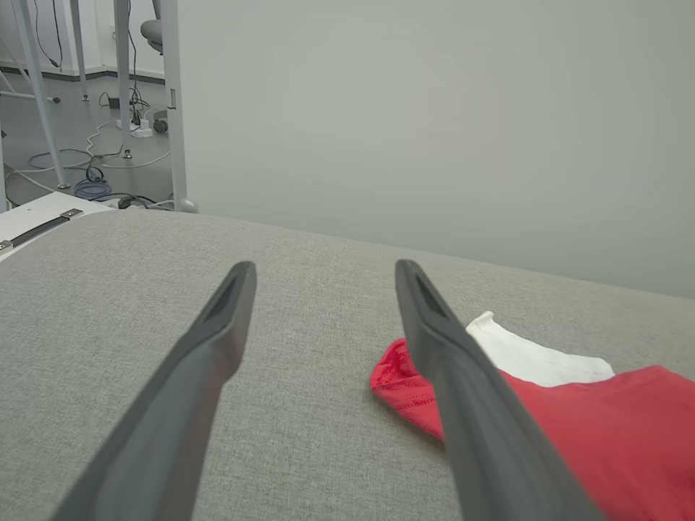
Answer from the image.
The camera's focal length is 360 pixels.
1. Looking at this photo, what's the depth of the surface at (373, 86) (cm)? Tell me briefly.
Somewhere near 54.2 cm.
2. So how far is the surface at (258, 412) from the surface at (23, 187) (cm)? Tell me briefly.
Best guess: 135.1 cm.
3. Report the depth value at the surface at (499, 330). Answer in cm. Tell me briefly.
About 33.3 cm from the camera.
